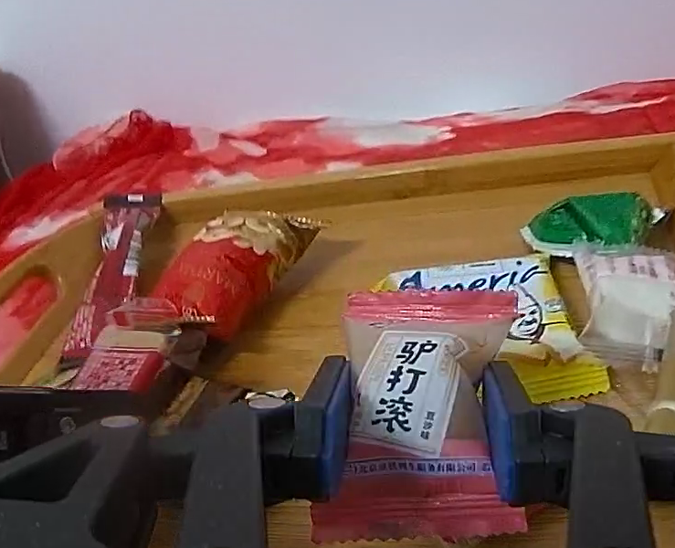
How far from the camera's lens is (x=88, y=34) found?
61.8 centimetres

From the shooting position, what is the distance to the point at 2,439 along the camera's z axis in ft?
0.401

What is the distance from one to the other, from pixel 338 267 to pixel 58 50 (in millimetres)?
485

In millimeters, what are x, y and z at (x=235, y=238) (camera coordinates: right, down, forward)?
(-45, -15, 295)

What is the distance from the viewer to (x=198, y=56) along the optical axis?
0.597 metres

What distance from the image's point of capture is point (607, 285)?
21.8cm

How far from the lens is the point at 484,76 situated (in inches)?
20.96

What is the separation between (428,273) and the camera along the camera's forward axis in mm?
260

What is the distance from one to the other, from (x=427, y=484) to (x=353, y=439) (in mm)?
17

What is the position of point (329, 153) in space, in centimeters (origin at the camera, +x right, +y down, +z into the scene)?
(-0.7, -8.8, 49.9)

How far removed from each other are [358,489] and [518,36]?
0.463m

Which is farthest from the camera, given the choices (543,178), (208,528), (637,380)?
(543,178)

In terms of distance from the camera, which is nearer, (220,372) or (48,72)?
(220,372)

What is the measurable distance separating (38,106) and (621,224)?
0.642 m

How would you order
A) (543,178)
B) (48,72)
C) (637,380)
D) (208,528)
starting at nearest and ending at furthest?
(208,528)
(637,380)
(543,178)
(48,72)

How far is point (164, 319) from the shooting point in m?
0.261

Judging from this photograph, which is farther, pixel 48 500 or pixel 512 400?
pixel 512 400

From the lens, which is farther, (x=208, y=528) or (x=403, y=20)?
(x=403, y=20)

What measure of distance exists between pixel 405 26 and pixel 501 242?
0.292 metres

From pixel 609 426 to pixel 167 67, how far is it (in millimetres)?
603

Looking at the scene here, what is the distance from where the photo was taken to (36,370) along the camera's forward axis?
0.313 metres

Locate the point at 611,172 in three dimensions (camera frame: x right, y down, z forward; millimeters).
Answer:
(139, -51, 325)

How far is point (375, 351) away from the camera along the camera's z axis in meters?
0.148
